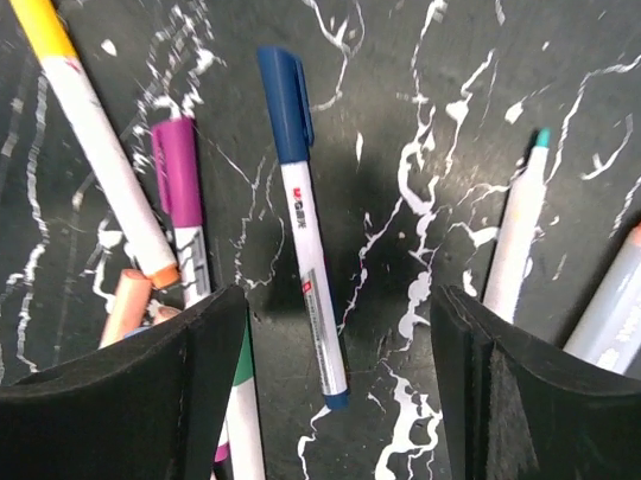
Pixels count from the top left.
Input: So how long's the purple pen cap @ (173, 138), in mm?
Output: 40mm
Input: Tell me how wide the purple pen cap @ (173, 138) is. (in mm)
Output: 15mm
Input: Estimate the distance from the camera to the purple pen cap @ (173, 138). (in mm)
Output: 170mm
